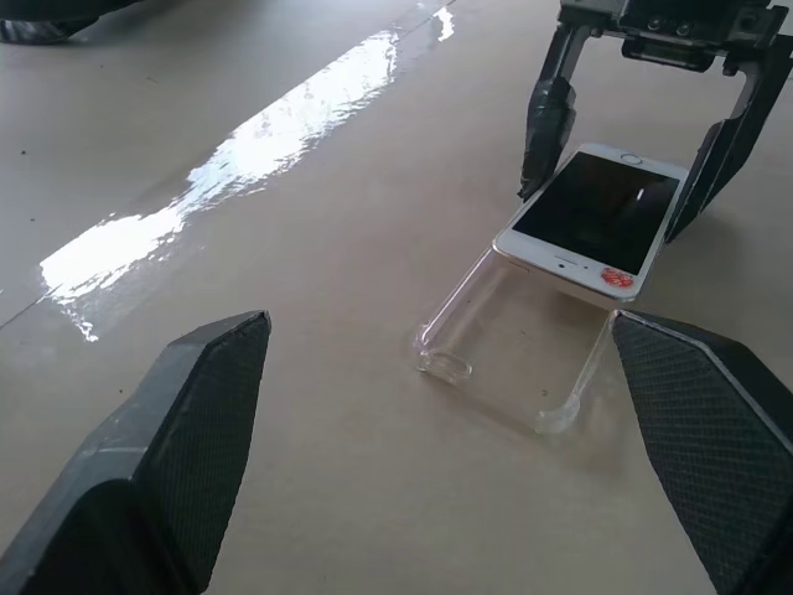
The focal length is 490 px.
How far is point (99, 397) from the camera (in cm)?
16.4
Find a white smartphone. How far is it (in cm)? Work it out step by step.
Pixel: (592, 226)
Endpoints: (537, 192), (662, 239)
Span in the image = sqrt((662 - 537)**2 + (239 - 192)**2) = 134 px
Real span ~ 5.3 cm
Distance = focal length * real span / span in the image = 490 * 5.3 / 134 = 19.4 cm
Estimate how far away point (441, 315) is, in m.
0.192
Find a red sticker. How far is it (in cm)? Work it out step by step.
Pixel: (615, 278)
Endpoints: (601, 273), (633, 283)
Span in the image = sqrt((633 - 601)**2 + (283 - 273)**2) = 34 px
Real span ~ 1.1 cm
Distance = focal length * real span / span in the image = 490 * 1.1 / 34 = 15.9 cm
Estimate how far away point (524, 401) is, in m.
0.166
